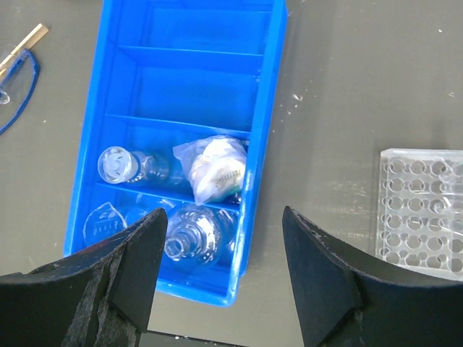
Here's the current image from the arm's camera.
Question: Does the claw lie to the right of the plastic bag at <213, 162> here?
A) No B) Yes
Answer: B

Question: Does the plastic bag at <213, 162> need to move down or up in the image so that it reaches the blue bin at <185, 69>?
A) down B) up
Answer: B

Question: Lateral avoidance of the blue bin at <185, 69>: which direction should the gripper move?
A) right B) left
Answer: A

